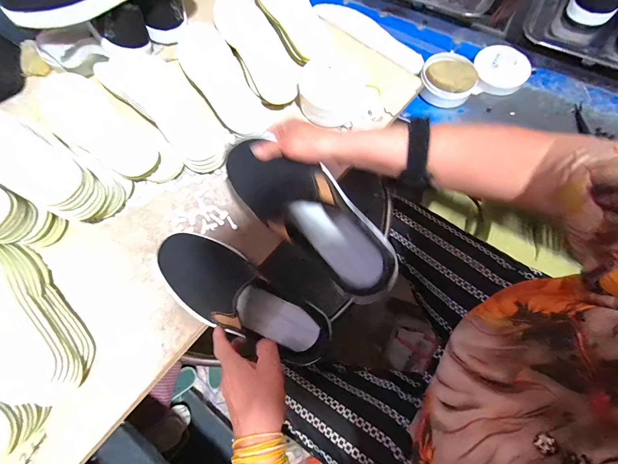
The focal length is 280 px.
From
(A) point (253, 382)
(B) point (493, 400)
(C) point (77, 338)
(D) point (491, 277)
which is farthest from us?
(D) point (491, 277)

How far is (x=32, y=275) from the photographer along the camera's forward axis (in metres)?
0.37

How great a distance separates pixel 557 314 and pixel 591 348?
1.39 inches

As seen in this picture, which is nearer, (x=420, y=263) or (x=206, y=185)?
(x=206, y=185)

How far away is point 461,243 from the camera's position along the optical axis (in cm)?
48.0

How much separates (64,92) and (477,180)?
2.048ft

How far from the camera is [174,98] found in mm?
470

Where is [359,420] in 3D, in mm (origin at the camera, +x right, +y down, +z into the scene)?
(72, 267, 400)

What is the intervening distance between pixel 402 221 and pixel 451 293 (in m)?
0.16

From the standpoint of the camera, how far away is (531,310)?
0.23 m

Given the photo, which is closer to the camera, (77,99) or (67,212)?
(67,212)

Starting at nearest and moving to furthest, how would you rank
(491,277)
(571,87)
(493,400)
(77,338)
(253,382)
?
(493,400) < (253,382) < (77,338) < (491,277) < (571,87)

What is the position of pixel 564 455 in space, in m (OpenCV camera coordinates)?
(0.161, 0.141, 0.177)

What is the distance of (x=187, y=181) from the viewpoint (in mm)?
446

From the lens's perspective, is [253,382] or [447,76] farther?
[447,76]

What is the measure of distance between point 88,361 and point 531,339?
48.2cm

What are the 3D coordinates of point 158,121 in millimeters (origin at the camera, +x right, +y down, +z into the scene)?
(-245, -180, 458)

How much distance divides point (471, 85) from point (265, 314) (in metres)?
0.55

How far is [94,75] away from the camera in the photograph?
1.545 ft

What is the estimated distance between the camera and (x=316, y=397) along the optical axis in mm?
435

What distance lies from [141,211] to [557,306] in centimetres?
50.5

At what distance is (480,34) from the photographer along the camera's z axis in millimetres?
609

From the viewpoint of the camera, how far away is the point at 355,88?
505 mm
